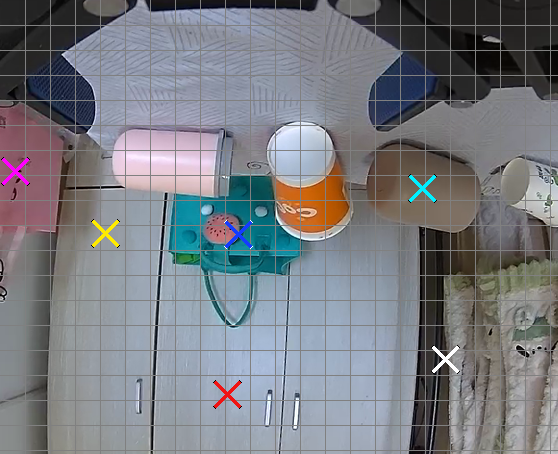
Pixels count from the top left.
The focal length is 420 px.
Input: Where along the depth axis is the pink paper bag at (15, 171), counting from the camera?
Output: That's 0.818m.
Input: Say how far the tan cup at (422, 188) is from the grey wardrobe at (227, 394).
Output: The distance is about 0.862m.
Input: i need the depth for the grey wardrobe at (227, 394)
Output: Approximately 1.051m.
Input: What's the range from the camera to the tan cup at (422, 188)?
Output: About 0.382m from the camera.
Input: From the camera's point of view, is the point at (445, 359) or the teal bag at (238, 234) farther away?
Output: The point at (445, 359) is farther.
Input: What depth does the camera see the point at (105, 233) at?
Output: Its depth is about 1.159m.
